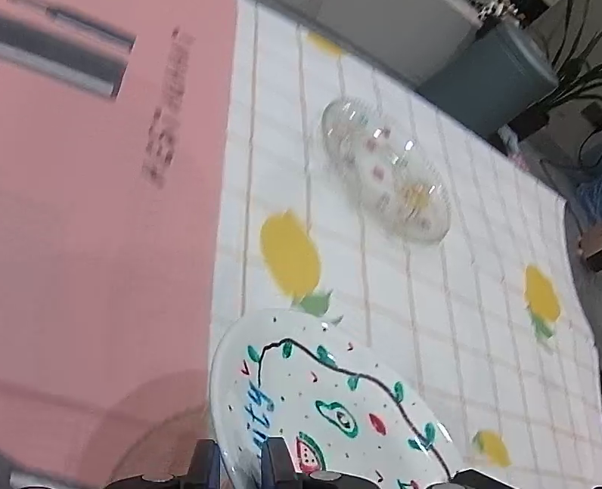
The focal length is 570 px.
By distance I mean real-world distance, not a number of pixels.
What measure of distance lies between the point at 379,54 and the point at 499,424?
1.405m

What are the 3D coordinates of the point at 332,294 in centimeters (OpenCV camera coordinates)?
(2.0, 3.2, 36.7)

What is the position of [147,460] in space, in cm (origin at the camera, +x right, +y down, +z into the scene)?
(-6.8, 9.6, 23.1)

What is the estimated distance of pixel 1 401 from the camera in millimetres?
204

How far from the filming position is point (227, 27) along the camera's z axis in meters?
0.463

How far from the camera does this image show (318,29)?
4.984 feet

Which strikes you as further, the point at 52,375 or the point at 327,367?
the point at 52,375

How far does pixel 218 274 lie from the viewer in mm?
316

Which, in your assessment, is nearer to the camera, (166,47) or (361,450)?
(361,450)

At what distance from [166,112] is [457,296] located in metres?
0.278

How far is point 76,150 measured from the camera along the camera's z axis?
0.973ft

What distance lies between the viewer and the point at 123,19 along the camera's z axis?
1.260 feet

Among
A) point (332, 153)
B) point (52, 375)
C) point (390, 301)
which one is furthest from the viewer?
point (332, 153)

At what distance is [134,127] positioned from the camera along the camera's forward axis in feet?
1.090

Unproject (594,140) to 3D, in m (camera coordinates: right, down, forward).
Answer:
(1.299, -0.490, 2.240)

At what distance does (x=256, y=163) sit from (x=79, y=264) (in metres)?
0.160

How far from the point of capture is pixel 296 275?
0.354 m

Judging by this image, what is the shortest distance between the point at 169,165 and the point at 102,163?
0.144ft

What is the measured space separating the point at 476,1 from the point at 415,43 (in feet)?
0.900

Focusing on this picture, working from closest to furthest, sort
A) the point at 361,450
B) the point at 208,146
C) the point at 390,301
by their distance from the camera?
the point at 361,450 → the point at 208,146 → the point at 390,301

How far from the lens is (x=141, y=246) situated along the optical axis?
292mm

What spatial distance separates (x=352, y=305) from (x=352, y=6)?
133.5cm

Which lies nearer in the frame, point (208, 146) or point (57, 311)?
point (57, 311)
